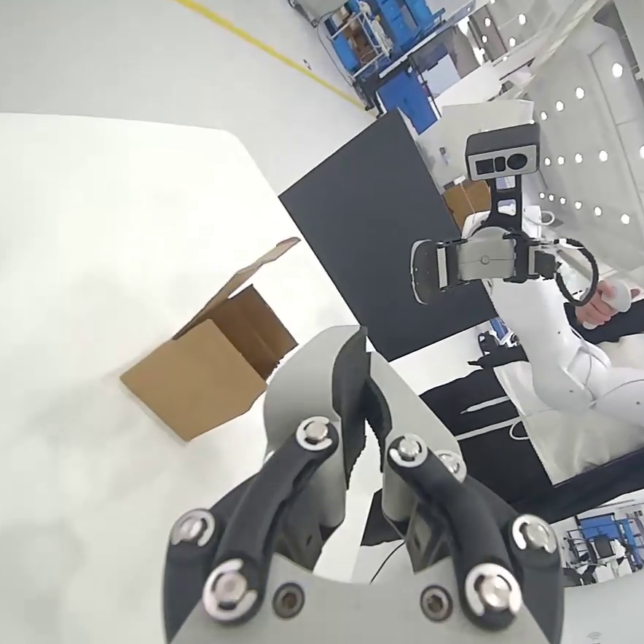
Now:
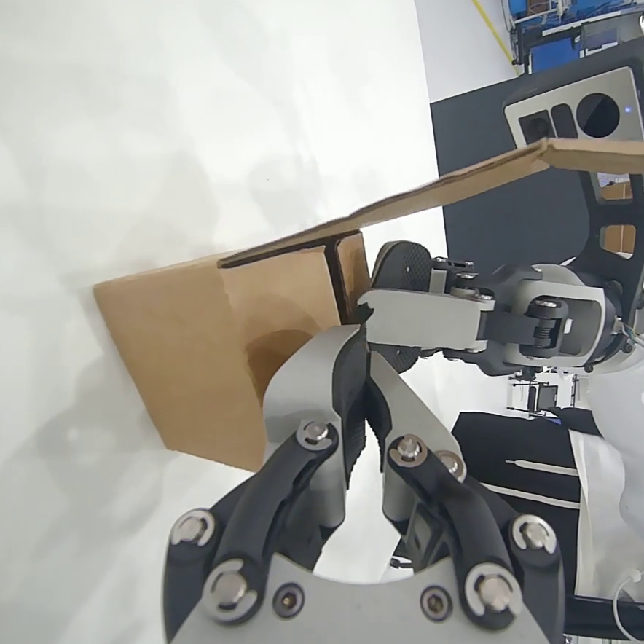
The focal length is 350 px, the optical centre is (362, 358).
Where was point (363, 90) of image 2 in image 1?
[227, 212]
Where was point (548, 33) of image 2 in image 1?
[384, 74]
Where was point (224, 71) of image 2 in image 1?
[146, 242]
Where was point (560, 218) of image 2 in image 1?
[427, 222]
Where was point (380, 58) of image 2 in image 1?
[231, 188]
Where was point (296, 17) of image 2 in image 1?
[171, 196]
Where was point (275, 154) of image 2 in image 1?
[187, 270]
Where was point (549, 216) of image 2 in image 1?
[419, 223]
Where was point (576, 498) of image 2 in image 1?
[516, 414]
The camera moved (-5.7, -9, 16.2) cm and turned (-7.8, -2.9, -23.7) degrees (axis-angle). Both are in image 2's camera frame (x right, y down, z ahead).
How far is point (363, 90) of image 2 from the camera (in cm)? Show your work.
In image 1: (227, 212)
Lens distortion: too large to triangulate
Depth by eye ≈ 29.9 cm
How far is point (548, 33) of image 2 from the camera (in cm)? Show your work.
In image 1: (384, 74)
Lens distortion: too large to triangulate
Depth by eye ≈ 495.8 cm
